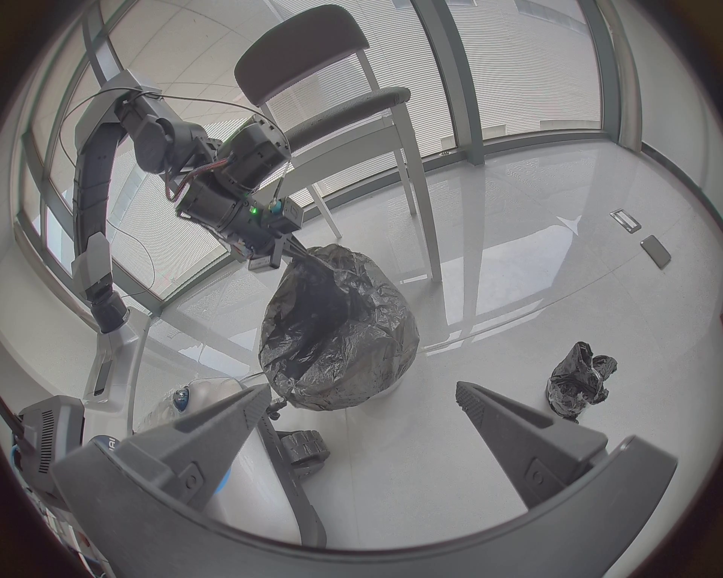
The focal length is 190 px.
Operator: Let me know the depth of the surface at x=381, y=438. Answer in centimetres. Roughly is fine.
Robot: 33 centimetres
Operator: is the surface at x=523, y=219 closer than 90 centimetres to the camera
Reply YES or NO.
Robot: YES
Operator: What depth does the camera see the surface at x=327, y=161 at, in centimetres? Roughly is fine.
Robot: 28 centimetres
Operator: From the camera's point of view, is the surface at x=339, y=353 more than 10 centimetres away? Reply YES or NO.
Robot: YES
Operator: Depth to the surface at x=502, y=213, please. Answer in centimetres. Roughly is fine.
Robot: 56 centimetres
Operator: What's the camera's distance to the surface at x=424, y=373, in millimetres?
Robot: 386 millimetres
